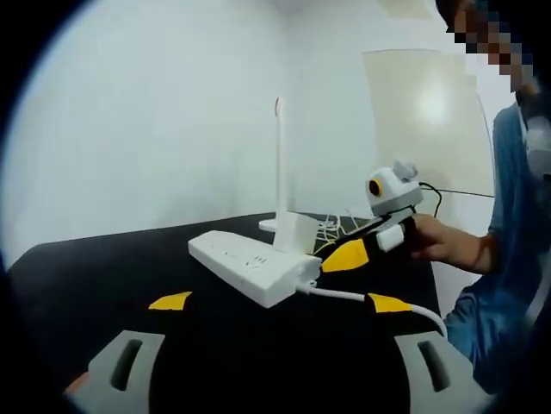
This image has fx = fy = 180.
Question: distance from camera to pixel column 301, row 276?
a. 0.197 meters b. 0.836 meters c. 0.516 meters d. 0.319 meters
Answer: a

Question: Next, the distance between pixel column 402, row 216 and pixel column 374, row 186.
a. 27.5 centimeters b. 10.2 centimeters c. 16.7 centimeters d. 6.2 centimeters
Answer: d

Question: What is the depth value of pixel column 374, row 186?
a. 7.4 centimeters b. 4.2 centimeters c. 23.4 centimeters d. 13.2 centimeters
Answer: c

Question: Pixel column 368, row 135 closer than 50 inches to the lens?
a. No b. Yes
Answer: b

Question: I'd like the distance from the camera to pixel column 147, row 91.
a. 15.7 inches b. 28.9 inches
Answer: a

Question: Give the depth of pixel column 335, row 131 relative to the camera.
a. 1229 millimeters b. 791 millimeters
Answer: b

